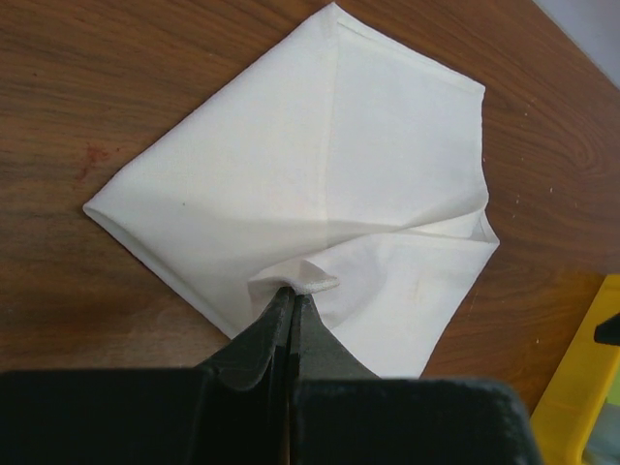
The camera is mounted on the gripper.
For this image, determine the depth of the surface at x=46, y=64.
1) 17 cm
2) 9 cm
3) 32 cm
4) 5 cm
1
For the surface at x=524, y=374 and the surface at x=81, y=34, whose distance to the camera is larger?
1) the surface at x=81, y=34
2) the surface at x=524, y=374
2
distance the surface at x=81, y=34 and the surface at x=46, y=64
2 cm
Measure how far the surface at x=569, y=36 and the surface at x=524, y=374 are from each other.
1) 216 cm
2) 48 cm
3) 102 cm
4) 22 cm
2
